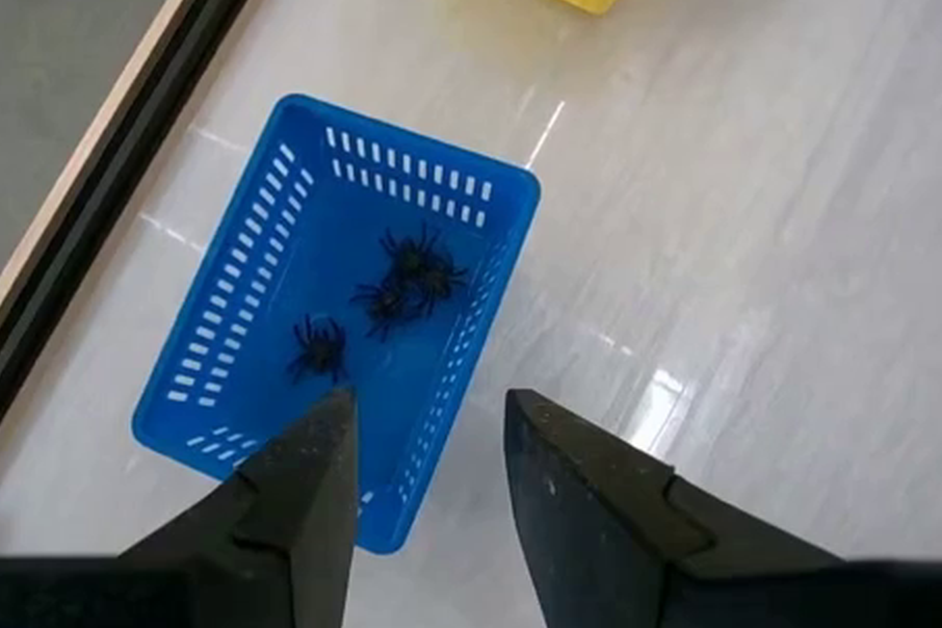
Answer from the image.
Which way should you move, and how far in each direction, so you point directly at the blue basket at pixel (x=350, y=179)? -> 2.1 centimetres left / 0.0 centimetres up
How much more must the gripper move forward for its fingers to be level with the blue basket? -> ~21.9 centimetres
